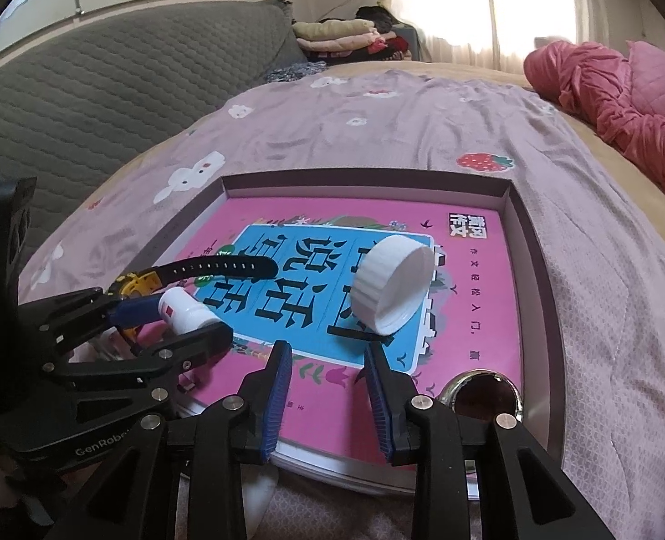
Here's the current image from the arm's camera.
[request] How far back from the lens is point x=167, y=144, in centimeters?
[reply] 63
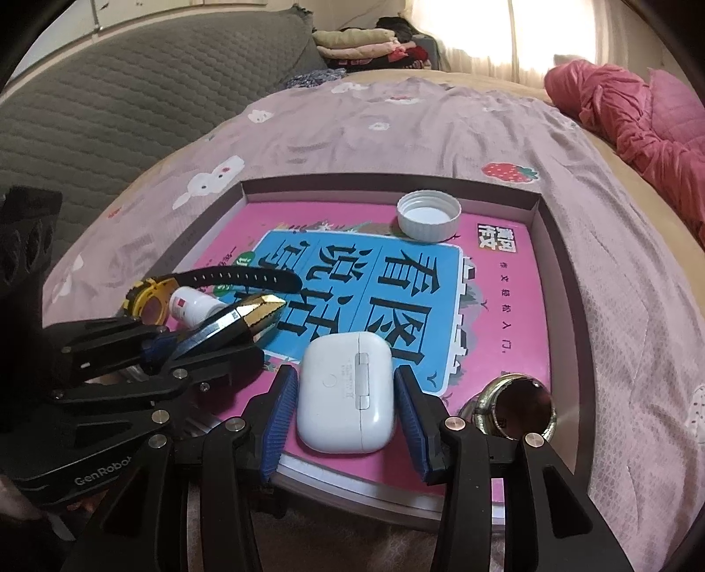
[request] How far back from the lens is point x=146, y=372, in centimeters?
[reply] 12
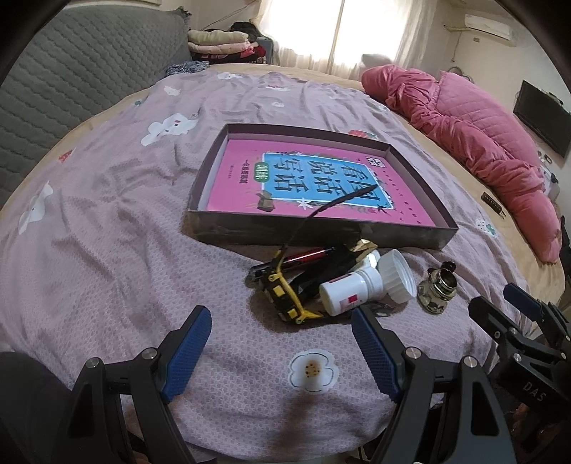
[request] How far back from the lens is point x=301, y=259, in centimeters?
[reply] 19
